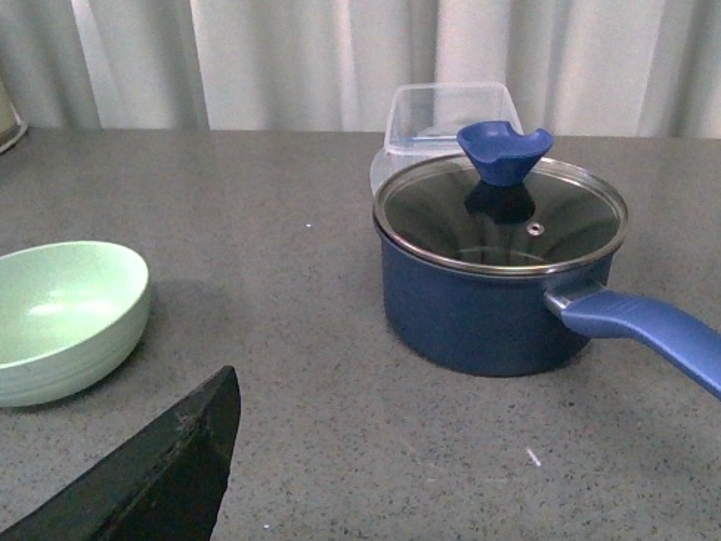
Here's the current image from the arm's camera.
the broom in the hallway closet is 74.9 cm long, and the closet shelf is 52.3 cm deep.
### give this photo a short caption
cookware on a grey countertop

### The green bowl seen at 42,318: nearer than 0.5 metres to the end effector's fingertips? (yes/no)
Yes

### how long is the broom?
74.9 cm

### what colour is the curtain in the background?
the curtain is a pale whitish grey.

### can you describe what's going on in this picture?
a dark blue pot with a glass lid sits on a speckled grey surface, with a clear plastic container behind it. a pale green bowl is over on the left, and a pale curtain hangs along the back. a black gripper finger pokes in at the bottom left.

